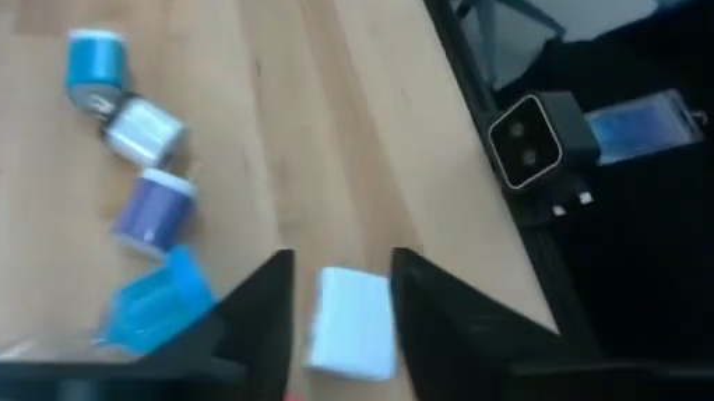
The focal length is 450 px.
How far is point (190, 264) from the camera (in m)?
0.190
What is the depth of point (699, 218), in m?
0.305
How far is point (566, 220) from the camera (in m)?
0.279
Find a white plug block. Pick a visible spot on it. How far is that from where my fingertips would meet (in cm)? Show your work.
Where the fingertips would meet: pixel (346, 266), depth: about 11.0 cm
White plug block: pixel (352, 326), depth: about 20.4 cm
Ahead = object depth - fingertip depth = 20.4 - 11.0 = 9.4 cm
Right of the fingertips: about 1.2 cm
Down from the fingertips: about 4.4 cm
Distance = sqrt(ahead^2 + right^2 + down^2) = sqrt(9.4^2 + 1.2^2 + 4.4^2) = 10.4 cm
